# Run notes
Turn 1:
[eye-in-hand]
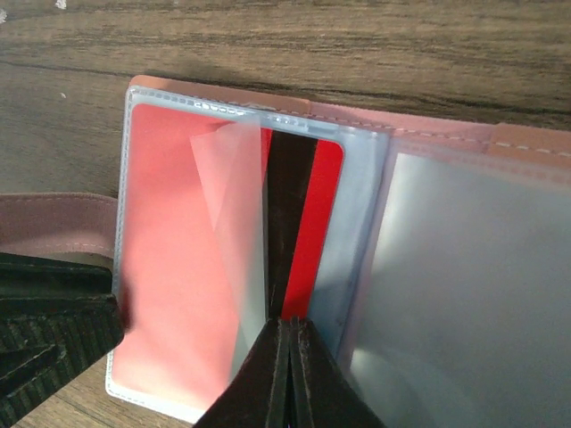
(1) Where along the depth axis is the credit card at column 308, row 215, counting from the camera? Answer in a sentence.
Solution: I'd say 84 mm.
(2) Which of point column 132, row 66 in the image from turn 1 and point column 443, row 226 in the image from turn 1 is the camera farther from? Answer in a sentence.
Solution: The more distant is point column 132, row 66 in the image from turn 1.
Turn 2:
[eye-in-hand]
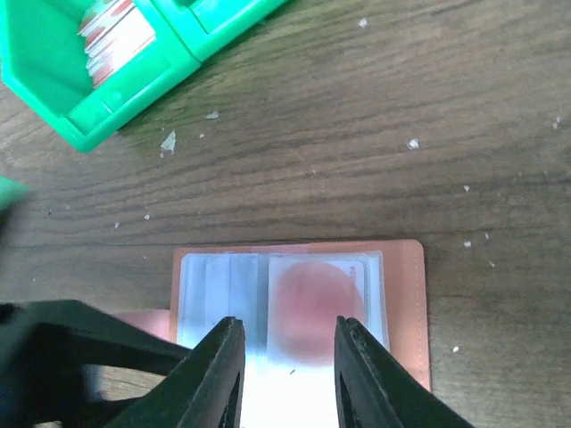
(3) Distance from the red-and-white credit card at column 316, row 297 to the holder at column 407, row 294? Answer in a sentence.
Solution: I'd say 46 mm.
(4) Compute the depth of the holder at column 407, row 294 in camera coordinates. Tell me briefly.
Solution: Somewhere near 170 mm.
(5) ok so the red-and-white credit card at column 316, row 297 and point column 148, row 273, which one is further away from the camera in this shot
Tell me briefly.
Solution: Farther: point column 148, row 273
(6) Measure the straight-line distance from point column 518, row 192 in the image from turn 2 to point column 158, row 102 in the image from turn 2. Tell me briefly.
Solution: Estimated: 255 mm.
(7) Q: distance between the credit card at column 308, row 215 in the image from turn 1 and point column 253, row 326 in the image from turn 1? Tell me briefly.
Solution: ~34 mm
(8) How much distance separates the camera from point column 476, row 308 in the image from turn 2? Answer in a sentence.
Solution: It's about 160 mm away.
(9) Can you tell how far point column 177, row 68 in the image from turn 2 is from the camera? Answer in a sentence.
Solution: Point column 177, row 68 in the image from turn 2 sits about 228 mm away.
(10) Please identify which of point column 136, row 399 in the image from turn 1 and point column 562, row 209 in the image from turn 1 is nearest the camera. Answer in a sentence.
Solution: Point column 562, row 209 in the image from turn 1 is in front.
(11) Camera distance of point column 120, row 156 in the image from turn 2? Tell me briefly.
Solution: Estimated at 289 mm.
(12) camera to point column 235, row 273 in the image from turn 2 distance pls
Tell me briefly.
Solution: Looks like 212 mm.
